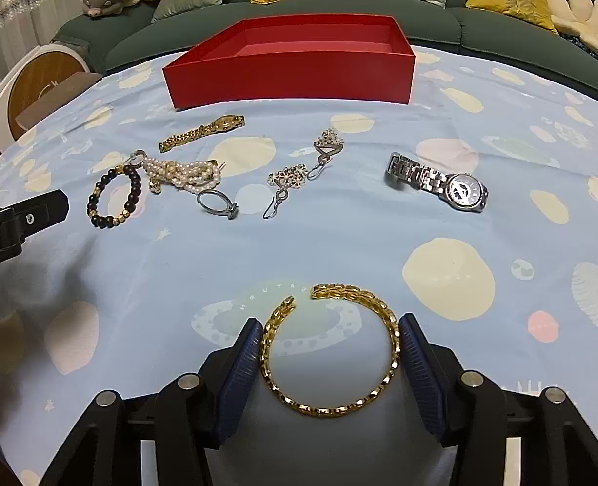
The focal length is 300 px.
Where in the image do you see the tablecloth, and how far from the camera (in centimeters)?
(547,297), 11.2 centimeters

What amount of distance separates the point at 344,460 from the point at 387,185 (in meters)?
0.148

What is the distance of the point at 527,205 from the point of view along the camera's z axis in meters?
0.151

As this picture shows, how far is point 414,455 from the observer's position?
3.34 inches

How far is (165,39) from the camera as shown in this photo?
86.8 cm

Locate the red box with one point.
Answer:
(289, 73)

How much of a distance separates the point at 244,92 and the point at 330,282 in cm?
20.8

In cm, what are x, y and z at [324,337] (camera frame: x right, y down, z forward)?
(1.0, 3.9, 12.0)

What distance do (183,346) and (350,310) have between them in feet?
0.254

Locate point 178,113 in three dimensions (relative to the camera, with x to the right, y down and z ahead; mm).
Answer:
(-128, -133, 275)

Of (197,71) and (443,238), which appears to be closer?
(443,238)

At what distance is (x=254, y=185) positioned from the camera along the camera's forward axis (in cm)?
18.5

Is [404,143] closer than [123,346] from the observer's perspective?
No

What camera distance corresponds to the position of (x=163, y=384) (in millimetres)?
113

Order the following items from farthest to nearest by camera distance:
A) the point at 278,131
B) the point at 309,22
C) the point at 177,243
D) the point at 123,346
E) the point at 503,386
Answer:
the point at 309,22
the point at 278,131
the point at 177,243
the point at 123,346
the point at 503,386

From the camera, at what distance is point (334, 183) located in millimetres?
178

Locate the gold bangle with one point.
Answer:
[330,352]

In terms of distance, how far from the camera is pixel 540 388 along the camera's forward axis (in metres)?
0.087

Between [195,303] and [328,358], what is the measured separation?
68 millimetres

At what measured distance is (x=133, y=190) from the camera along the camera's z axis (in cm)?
19.8
